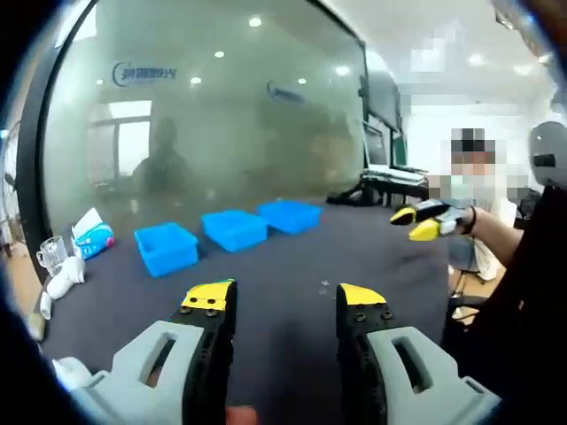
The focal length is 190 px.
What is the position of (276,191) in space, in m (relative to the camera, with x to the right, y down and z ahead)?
(-0.056, -0.067, 0.851)

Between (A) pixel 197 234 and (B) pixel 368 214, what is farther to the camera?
(B) pixel 368 214

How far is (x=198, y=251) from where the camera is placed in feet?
1.267

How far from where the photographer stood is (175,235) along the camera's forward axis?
38.2 centimetres

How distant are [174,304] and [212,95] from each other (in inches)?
25.38

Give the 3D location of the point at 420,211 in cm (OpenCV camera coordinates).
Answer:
(24.8, 0.9, 29.3)

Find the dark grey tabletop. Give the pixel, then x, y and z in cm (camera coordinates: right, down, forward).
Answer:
[291,266], at (0.5, 11.3, 34.5)

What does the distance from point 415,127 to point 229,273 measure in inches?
81.69

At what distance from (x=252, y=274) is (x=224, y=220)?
25.5 centimetres

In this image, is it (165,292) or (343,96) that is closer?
(165,292)

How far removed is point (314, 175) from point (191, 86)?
2.464 feet

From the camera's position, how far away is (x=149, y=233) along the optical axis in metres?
0.366

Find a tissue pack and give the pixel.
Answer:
(91, 236)

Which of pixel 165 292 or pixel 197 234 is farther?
pixel 197 234

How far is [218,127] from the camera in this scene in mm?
597

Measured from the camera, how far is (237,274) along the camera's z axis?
1.016ft

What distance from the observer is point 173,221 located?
545mm

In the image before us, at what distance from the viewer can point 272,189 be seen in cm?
82.9

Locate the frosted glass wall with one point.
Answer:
[222, 115]

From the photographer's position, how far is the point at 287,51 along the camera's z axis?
0.710m
